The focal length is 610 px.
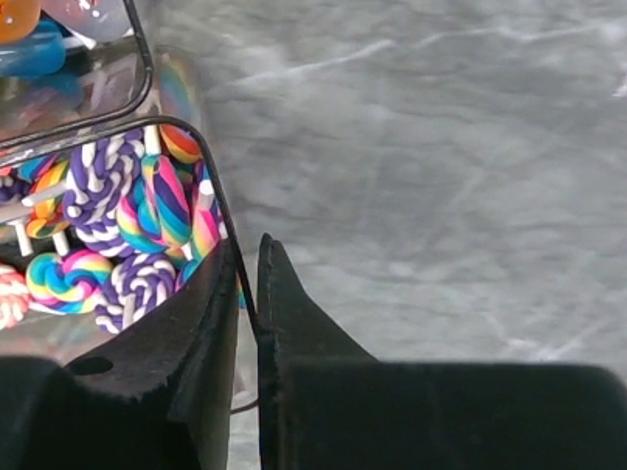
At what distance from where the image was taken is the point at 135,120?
5.74 inches

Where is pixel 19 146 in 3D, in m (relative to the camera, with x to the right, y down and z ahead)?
(-0.070, -0.021, 0.139)

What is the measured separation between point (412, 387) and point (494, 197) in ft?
0.617

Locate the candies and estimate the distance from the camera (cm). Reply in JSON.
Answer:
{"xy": [110, 221], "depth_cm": 16.8}

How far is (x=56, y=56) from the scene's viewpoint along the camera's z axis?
5.62 inches

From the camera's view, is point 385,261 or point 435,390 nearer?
point 435,390

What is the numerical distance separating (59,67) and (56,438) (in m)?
0.131

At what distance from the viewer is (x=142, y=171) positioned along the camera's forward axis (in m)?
0.163

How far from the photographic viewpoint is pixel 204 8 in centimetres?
16.0

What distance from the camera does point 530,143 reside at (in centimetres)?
20.4

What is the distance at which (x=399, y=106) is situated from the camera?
0.616ft

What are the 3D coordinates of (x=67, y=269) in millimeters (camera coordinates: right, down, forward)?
(-73, 10, 178)

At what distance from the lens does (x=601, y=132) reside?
20.8cm

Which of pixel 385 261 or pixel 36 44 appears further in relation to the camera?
pixel 385 261

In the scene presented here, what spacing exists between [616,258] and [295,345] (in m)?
0.193

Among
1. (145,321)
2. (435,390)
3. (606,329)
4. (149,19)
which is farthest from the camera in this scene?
(606,329)

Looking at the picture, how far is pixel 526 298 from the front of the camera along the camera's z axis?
9.45 inches

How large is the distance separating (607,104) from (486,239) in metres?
0.060

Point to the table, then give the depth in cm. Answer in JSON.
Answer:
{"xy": [461, 42], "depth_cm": 18.1}
